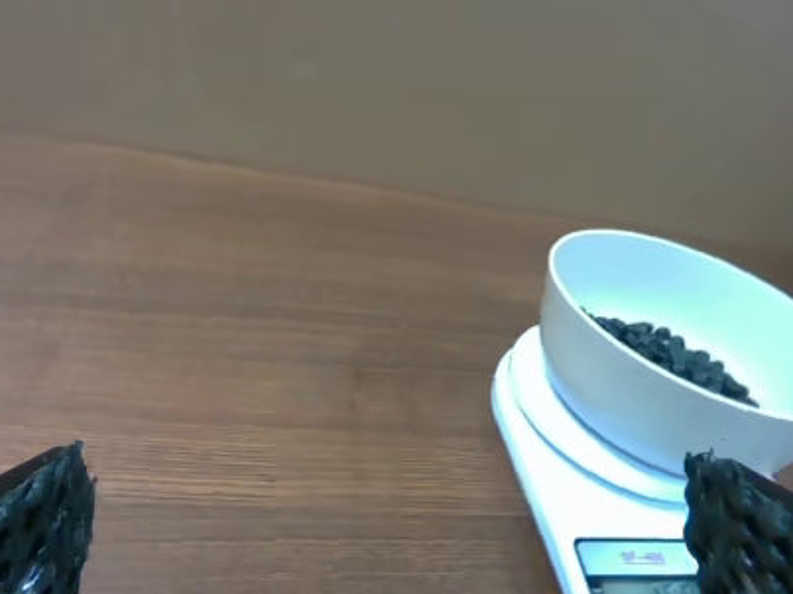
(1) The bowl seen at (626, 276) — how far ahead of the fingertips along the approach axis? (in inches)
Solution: about 11.6 in
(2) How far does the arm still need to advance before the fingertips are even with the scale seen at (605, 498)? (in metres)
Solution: about 0.157 m
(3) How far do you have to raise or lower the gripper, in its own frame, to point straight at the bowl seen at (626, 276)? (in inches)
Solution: down: 4.6 in
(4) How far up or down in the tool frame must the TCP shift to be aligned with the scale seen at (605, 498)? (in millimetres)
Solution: down: 169 mm
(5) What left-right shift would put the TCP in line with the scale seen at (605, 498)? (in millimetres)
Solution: right: 99 mm
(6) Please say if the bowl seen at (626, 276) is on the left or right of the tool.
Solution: right
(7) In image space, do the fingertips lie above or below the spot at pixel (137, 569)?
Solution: above
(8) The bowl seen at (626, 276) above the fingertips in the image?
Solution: yes
